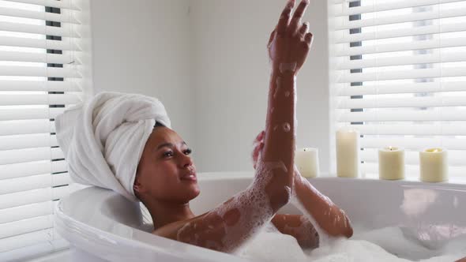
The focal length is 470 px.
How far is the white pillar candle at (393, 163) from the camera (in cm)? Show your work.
Opposite edges: (391, 146), (391, 180)
Real span ≈ 11.2 cm
Span in the image = 180 - 146 = 34 px
Depth = focal length · real span / span in the image = 470 · 11.2 / 34 = 154.8 cm
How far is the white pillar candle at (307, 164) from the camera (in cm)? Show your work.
Opposite edges: (307, 147), (307, 178)
Real span ≈ 10.8 cm
Span in the image = 178 - 147 = 31 px
Depth = focal length · real span / span in the image = 470 · 10.8 / 31 = 163.7 cm
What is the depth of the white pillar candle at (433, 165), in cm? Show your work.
Opposite edges: (433, 147), (433, 182)
Real span ≈ 11.0 cm
Span in the image = 182 - 147 = 35 px
Depth = focal length · real span / span in the image = 470 · 11.0 / 35 = 147.7 cm
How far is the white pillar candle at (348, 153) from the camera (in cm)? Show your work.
Opposite edges: (347, 129), (347, 177)
Real span ≈ 16.8 cm
Span in the image = 177 - 129 = 48 px
Depth = focal length · real span / span in the image = 470 · 16.8 / 48 = 164.5 cm
